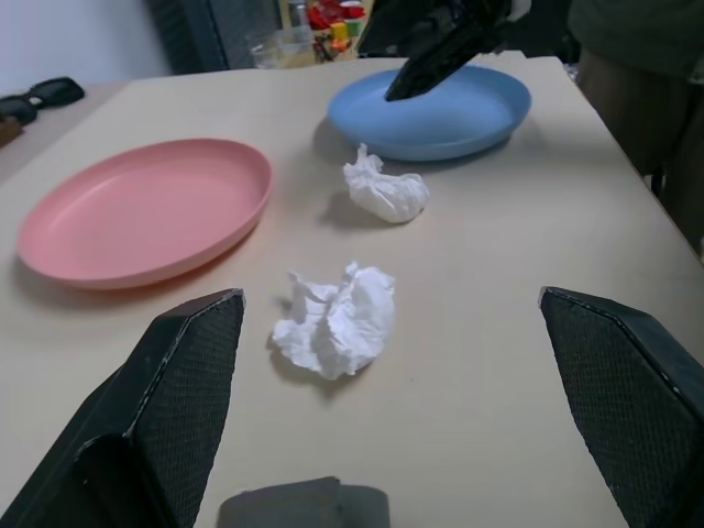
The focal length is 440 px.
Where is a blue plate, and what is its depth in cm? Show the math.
Location: (475, 109)
Edges: (330, 120), (529, 108)
Apparent span = √((529 − 330)² + (120 − 108)²) = 199 px
Real span ≈ 18.4 cm
Distance = focal length × real span ÷ apparent span = 440 × 18.4 ÷ 199 = 40.7 cm
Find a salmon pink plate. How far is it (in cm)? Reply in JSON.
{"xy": [174, 208], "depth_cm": 35.7}
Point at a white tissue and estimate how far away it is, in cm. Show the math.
Location: (336, 329)
Edges: (319, 373), (351, 264)
Apparent span = √((351 − 319)² + (373 − 264)²) = 114 px
Real span ≈ 5.9 cm
Distance = focal length × real span ÷ apparent span = 440 × 5.9 ÷ 114 = 22.8 cm
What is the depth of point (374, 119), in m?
0.441
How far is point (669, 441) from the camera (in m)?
0.060
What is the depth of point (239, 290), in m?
0.100
